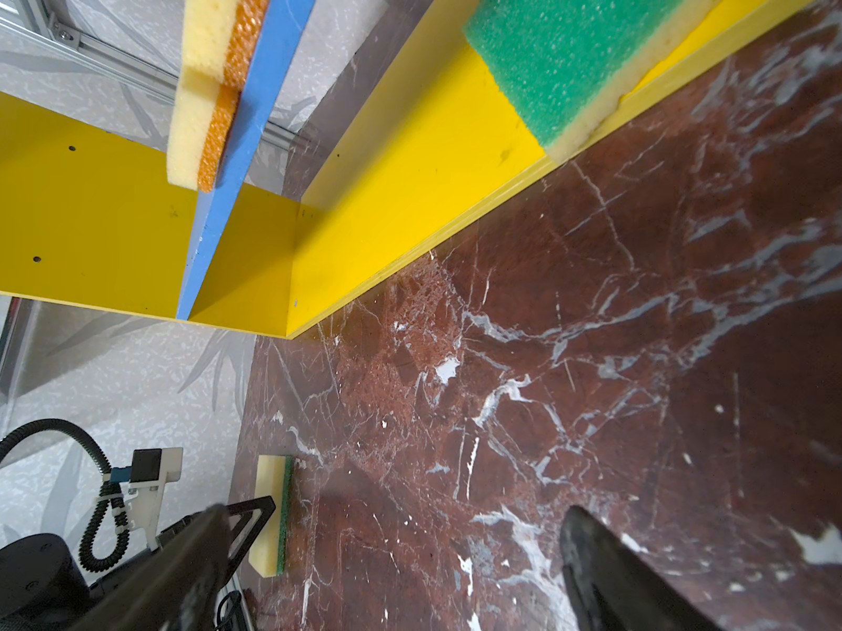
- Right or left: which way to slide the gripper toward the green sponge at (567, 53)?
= right
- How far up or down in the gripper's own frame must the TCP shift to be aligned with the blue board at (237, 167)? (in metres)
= up 0.070
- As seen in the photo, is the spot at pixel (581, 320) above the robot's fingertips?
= yes
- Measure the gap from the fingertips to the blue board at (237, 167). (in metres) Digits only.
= 0.169
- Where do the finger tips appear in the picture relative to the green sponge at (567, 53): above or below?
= below
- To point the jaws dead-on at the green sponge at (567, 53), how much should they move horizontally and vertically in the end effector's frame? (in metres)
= right 0.078, up 0.114
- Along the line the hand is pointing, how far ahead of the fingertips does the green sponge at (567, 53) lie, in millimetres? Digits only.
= 121
